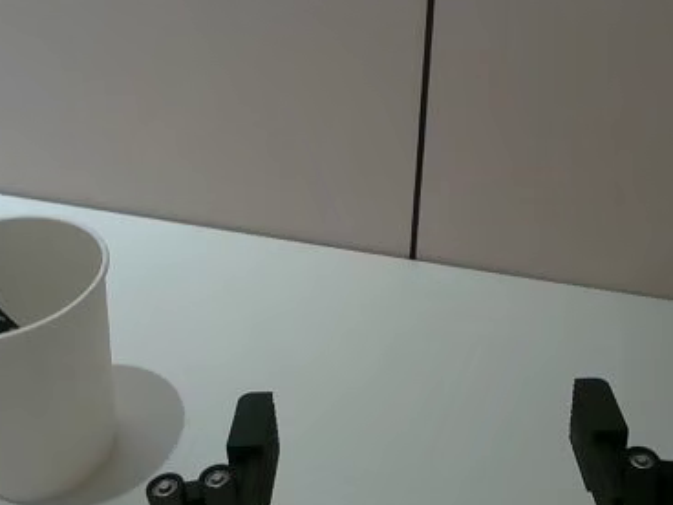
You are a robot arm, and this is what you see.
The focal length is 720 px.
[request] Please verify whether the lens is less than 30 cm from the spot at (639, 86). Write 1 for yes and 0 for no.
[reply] 0
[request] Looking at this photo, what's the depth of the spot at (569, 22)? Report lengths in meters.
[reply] 0.43
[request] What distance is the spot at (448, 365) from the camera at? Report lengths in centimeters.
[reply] 47
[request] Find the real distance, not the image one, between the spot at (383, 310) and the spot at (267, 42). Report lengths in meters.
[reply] 0.20
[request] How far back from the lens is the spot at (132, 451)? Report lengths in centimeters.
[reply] 42
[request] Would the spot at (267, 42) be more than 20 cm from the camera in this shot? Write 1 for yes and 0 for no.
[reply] 1
